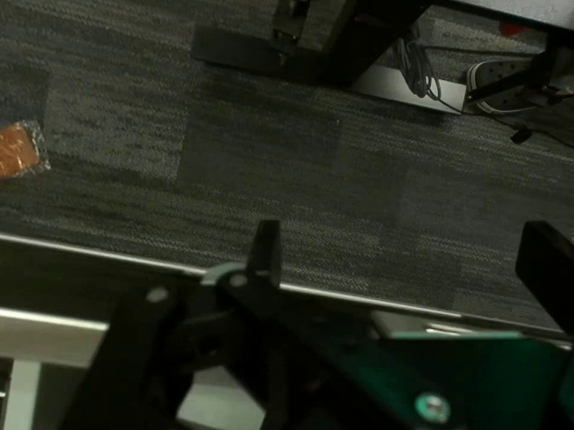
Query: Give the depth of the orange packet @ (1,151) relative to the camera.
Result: 117.8 cm
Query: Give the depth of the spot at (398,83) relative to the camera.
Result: 113.0 cm
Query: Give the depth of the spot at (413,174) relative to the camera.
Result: 119.6 cm
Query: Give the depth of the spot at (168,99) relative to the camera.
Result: 117.6 cm
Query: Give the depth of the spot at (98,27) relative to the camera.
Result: 116.5 cm
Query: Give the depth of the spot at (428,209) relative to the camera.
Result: 120.2 cm
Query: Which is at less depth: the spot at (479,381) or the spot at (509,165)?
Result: the spot at (479,381)
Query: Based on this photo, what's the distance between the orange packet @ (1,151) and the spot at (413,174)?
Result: 107.3 cm
